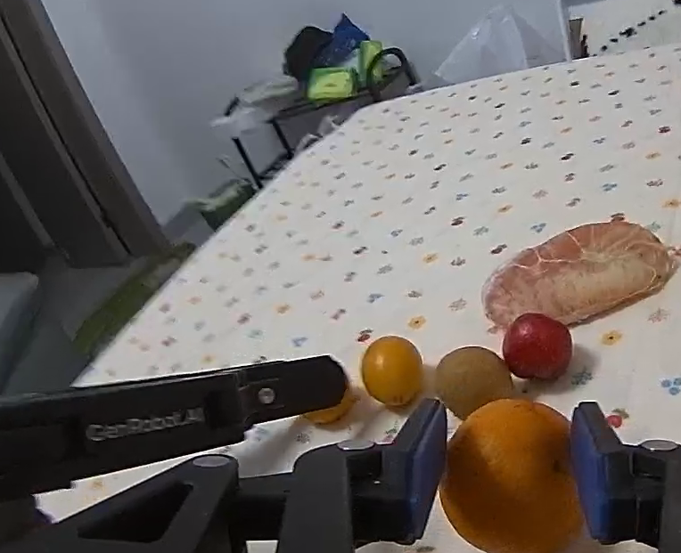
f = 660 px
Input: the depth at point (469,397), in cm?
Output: 21.1 cm.
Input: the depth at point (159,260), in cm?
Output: 279.1 cm.
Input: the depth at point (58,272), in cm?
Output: 346.4 cm.
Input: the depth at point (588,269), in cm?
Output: 23.7 cm.
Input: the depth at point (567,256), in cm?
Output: 24.3 cm.
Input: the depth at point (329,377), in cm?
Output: 22.5 cm.
